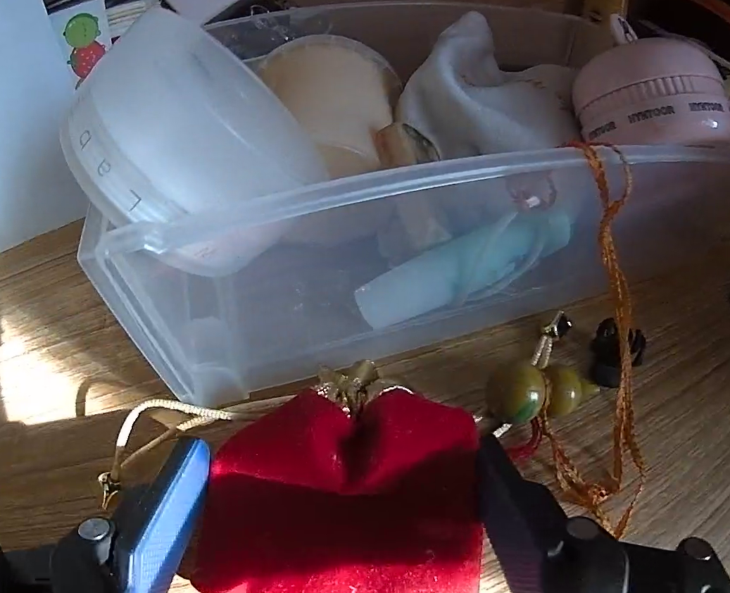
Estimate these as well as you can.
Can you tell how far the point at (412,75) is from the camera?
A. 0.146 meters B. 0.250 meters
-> A
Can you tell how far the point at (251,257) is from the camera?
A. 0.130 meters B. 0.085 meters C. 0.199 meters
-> B
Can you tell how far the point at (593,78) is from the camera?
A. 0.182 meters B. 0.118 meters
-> B
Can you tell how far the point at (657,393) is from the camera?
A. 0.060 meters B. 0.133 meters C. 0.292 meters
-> B
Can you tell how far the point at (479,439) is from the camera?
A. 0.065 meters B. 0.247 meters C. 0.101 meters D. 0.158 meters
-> C
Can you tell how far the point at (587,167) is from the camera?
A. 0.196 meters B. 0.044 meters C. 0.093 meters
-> C
